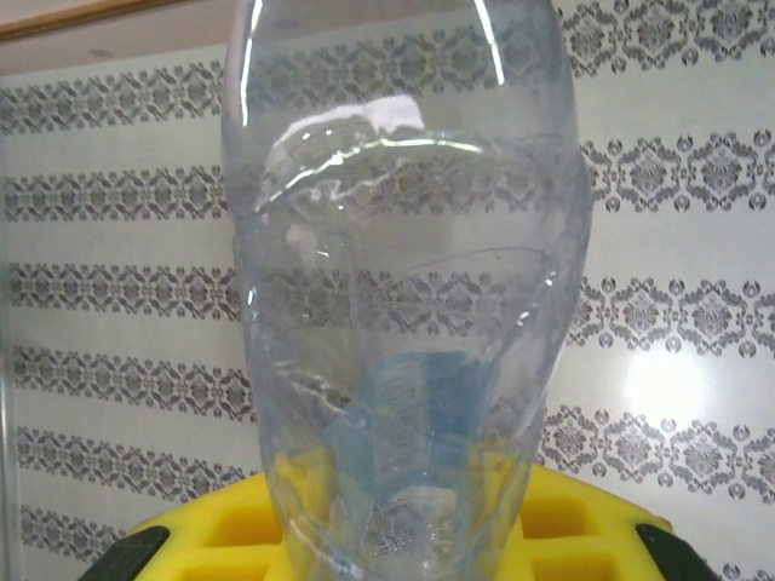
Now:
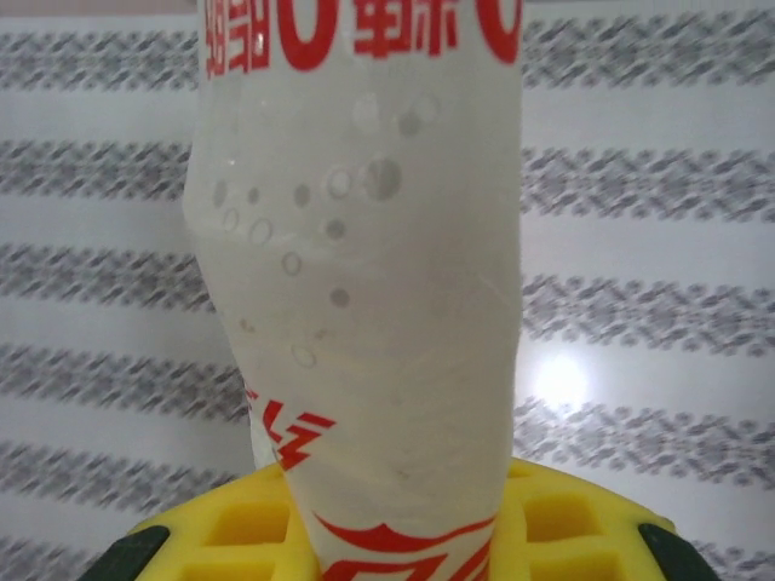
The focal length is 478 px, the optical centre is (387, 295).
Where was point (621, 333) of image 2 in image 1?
[737, 341]
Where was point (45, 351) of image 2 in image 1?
[148, 363]
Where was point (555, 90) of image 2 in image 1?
[646, 72]
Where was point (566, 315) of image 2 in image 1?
[667, 322]
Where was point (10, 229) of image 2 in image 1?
[117, 252]
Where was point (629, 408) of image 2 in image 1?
[749, 427]
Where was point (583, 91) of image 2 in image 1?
[679, 70]
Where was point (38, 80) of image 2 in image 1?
[137, 114]
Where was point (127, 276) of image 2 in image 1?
[216, 292]
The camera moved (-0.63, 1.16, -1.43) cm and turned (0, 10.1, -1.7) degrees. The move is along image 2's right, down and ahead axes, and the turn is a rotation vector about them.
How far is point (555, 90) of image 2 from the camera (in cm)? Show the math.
Same point in image 1: (646, 72)
Lens distortion: small
Without the rotation = (646, 72) rotated by (0, -10.1, 1.7) degrees = (551, 95)
Parallax in y = 95 − 90 = 5 px, too small to triangulate
Depth by eye ≈ 50.1 cm
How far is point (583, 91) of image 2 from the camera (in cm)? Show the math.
Same point in image 1: (679, 70)
Lens distortion: small
Without the rotation = (679, 70) rotated by (0, -10.1, 1.7) degrees = (579, 96)
Parallax in y = 96 − 91 = 5 px, too small to triangulate
Depth by eye ≈ 49.6 cm
